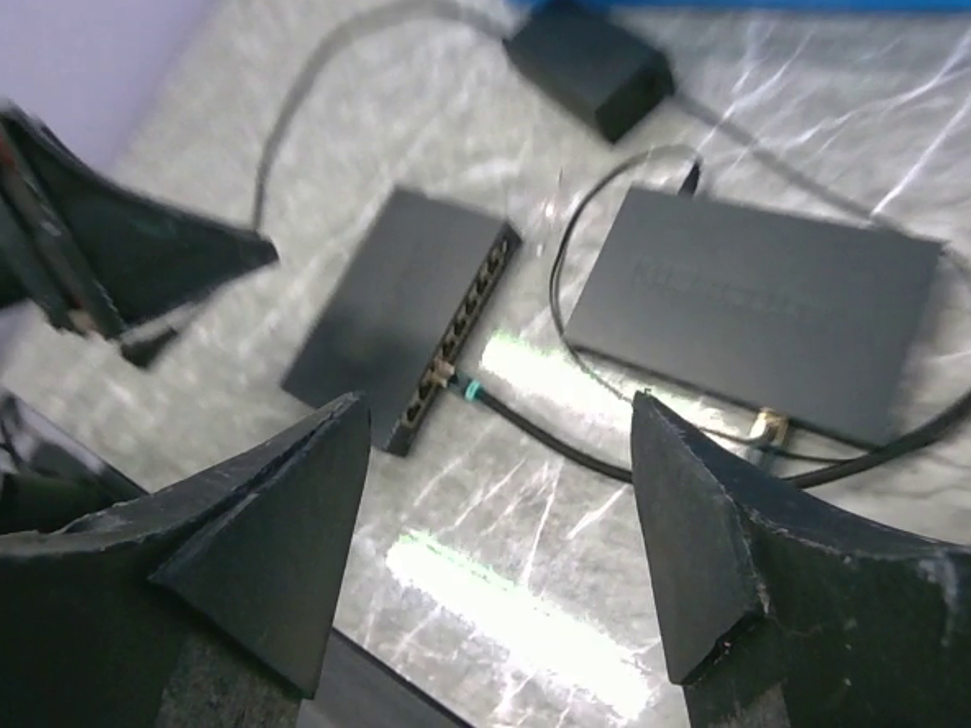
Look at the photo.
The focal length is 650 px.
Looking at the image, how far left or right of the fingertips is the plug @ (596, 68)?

Right: 0.050 m.

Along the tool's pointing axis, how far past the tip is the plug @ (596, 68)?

Approx. 0.294 m.

